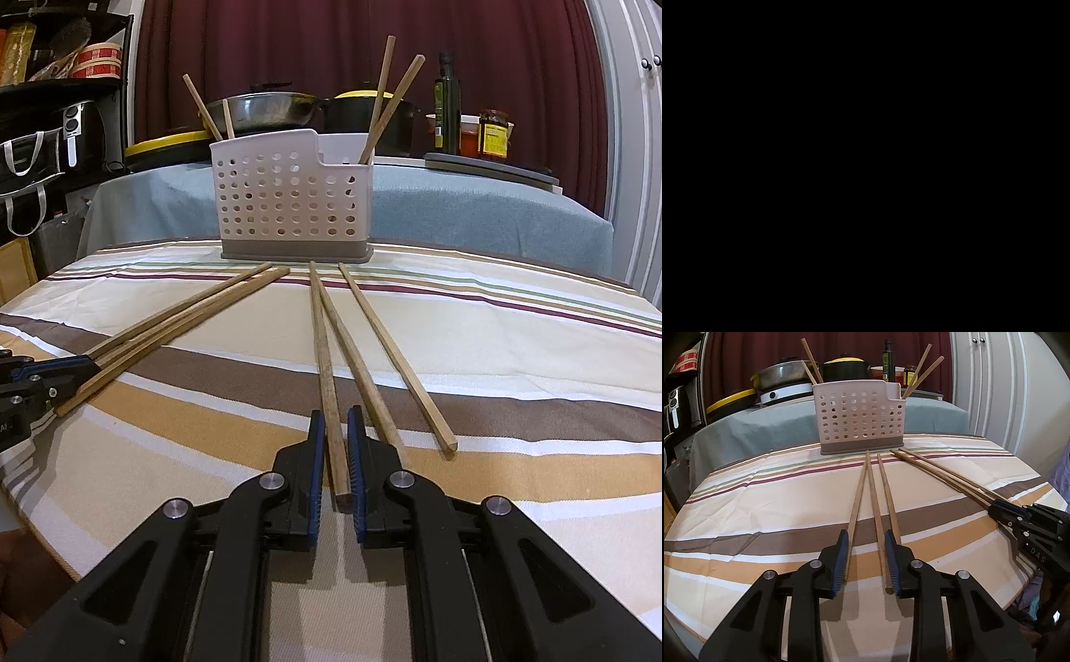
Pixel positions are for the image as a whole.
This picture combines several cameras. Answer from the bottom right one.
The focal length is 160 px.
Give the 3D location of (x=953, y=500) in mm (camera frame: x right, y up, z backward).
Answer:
(113, -5, -184)

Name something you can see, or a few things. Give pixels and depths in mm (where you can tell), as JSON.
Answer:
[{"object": "grey-blue cover", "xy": [765, 426], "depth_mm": 422}, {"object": "dark oil bottle", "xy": [888, 360]}, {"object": "yellow lid", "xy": [845, 360]}, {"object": "steel pan", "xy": [783, 374], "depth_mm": 402}]

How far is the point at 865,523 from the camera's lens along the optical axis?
15.9cm

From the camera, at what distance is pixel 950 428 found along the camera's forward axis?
569 mm

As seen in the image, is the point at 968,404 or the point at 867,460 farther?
the point at 968,404

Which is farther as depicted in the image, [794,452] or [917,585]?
[794,452]

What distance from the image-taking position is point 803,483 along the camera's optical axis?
225mm

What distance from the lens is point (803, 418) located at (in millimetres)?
450

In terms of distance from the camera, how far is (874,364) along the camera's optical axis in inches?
30.11

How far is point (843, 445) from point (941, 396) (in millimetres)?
585

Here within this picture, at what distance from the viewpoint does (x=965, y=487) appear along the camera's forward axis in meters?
0.20

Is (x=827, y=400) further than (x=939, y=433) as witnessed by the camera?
No

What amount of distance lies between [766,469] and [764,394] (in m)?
0.46

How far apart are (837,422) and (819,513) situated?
192 mm

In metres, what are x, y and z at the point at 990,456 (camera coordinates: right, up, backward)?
(0.342, 0.112, -0.324)

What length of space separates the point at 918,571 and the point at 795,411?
582 mm

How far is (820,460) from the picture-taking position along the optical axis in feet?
0.95

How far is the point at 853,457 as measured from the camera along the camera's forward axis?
0.966 ft
